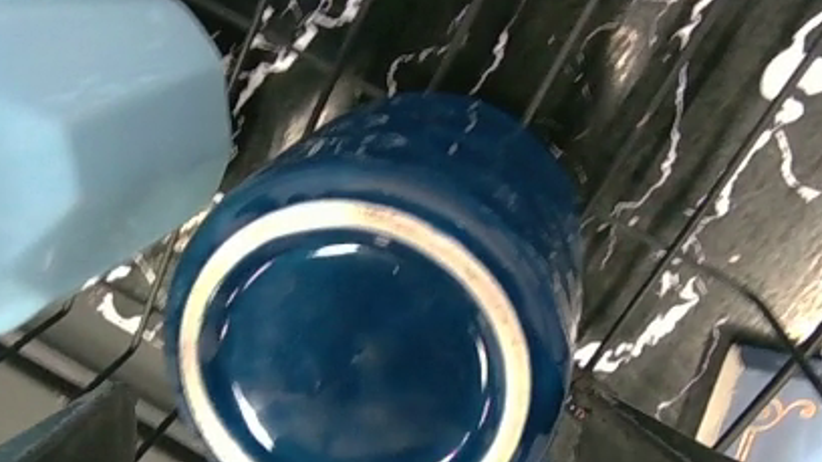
> If you ran np.fliplr on the photo, which side would the dish rack seen at 659,39 appear on, left or right?
left
> If only the right half of the picture were kept, would the part of the dish rack seen at 659,39 be cropped out?
no
